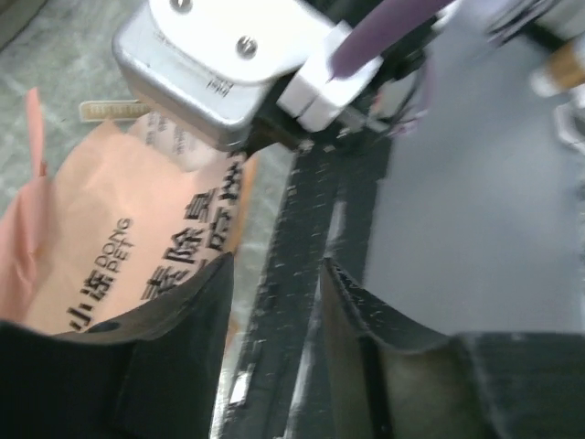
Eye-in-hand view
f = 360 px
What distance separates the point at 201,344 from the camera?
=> around 10.5 cm
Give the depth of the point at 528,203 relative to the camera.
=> around 56.1 cm
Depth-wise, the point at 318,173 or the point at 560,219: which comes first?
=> the point at 318,173
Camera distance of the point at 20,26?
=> around 34.4 cm
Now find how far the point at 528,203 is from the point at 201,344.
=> around 61.1 cm
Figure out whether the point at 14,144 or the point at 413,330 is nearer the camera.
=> the point at 413,330
